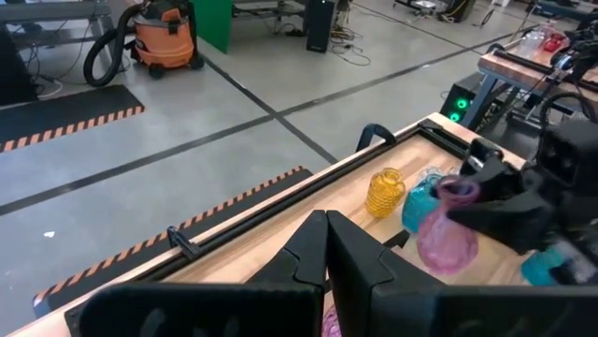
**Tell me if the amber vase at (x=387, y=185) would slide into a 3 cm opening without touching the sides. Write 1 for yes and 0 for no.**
0

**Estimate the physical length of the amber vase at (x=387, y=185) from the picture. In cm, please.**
10.9

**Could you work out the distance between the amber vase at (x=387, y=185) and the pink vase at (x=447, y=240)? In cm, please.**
30.8

